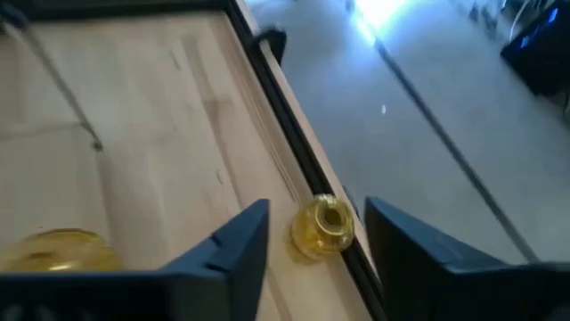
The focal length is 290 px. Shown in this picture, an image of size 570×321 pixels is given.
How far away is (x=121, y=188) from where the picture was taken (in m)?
0.336

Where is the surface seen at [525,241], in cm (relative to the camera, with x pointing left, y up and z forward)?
(-122.2, -41.5, 149.4)

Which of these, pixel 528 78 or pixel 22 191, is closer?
pixel 22 191

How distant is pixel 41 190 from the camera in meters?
0.275

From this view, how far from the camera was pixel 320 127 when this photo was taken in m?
1.589

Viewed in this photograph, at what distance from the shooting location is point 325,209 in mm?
289

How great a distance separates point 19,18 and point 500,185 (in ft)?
6.729

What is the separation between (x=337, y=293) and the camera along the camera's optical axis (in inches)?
13.09

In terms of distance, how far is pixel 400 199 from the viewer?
1.469 meters

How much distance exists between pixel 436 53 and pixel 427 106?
1.952 feet

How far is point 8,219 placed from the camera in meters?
0.258

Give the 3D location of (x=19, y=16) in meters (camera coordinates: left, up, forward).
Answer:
(0.379, 0.202, 0.402)

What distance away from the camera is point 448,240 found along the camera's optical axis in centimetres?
7.0

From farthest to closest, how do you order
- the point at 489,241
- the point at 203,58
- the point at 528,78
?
the point at 528,78 > the point at 489,241 > the point at 203,58

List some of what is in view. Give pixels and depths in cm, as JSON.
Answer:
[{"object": "small amber vase", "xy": [322, 226], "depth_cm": 28.0}]

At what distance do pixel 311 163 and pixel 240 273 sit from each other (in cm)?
33.6

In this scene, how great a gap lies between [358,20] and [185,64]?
2.049 metres

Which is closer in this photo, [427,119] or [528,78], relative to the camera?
[427,119]
